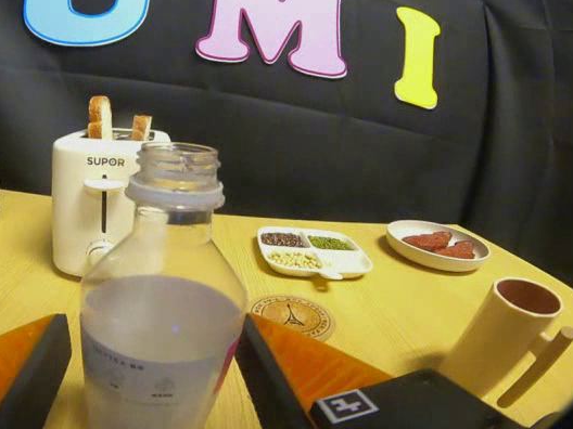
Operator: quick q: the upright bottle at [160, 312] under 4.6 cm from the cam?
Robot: no
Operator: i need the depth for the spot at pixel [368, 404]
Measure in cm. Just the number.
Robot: 8
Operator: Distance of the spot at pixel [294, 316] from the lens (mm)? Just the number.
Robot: 333
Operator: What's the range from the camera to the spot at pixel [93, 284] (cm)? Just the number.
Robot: 10
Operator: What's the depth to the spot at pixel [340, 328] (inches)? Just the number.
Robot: 13
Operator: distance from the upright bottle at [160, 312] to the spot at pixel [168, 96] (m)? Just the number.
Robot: 0.63
